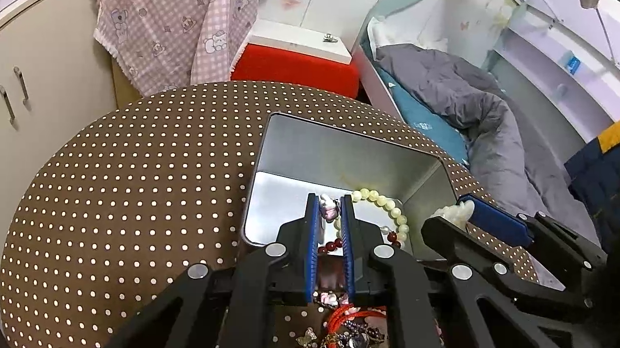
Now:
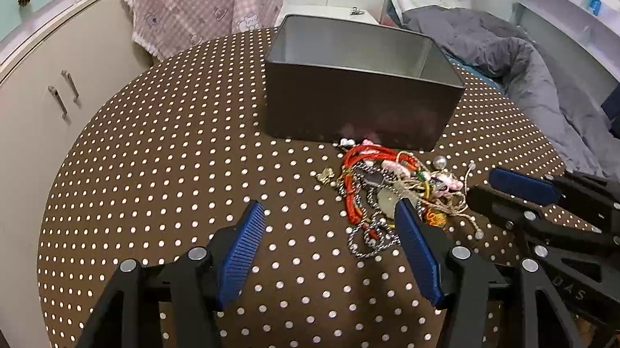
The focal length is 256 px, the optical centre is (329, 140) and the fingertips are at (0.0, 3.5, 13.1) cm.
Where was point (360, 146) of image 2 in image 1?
[344, 306]
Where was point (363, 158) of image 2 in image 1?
[347, 319]
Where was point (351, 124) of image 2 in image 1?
[335, 274]
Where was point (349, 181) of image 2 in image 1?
out of view
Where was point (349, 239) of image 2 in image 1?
out of view
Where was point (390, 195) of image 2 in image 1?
out of view
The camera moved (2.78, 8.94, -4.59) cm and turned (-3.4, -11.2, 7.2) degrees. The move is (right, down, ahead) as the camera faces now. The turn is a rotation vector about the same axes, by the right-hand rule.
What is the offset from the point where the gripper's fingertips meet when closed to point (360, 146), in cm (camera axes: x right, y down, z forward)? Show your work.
Match in image 1: (344, 306)
Lens distortion: too large to triangulate
Estimated depth ~ 18.4 cm
Right of the camera = (x - centre x) * depth / focal length = (360 - 329) * 18.4 / 256 = 2.2 cm
Down from the camera = (y - centre y) * depth / focal length = (146 - 140) * 18.4 / 256 = 0.4 cm
Offset = (right, down, depth) - fingertips = (2.2, 0.4, 18.4) - (0.0, 3.5, 13.1) = (2.2, -3.1, 5.3) cm
Would closing now pinch that exact spot? no
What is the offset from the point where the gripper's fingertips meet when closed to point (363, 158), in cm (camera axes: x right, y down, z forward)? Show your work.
Match in image 1: (347, 319)
Lens distortion: too large to triangulate
Estimated depth ~ 18.2 cm
Right of the camera = (x - centre x) * depth / focal length = (363 - 329) * 18.2 / 256 = 2.4 cm
Down from the camera = (y - centre y) * depth / focal length = (158 - 140) * 18.2 / 256 = 1.3 cm
Offset = (right, down, depth) - fingertips = (2.4, 1.3, 18.2) - (0.0, 3.5, 13.1) = (2.4, -2.2, 5.1) cm
Would closing now pinch that exact spot? no
